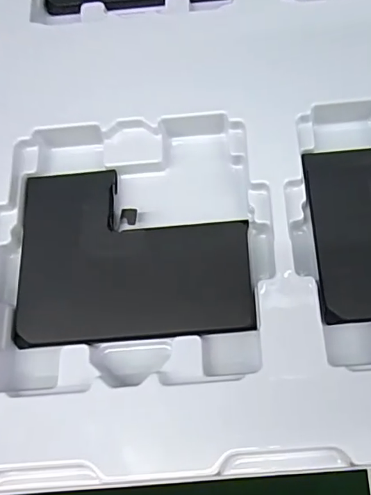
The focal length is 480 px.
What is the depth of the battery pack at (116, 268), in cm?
16.5
